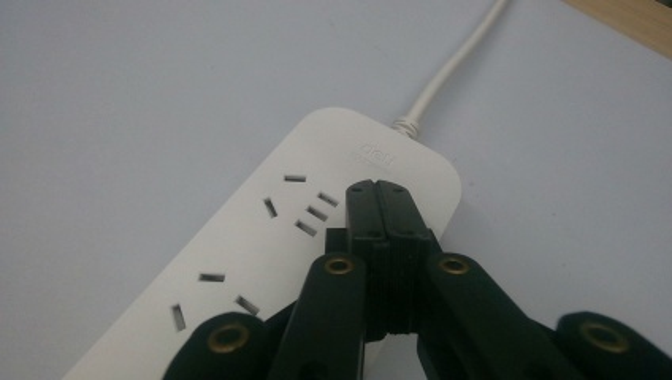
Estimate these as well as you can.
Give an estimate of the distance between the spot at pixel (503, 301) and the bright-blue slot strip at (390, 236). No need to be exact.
no bright-blue slot strip visible
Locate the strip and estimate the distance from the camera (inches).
(238, 262), 4 in
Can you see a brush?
no
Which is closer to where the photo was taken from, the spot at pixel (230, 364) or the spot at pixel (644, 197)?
the spot at pixel (230, 364)
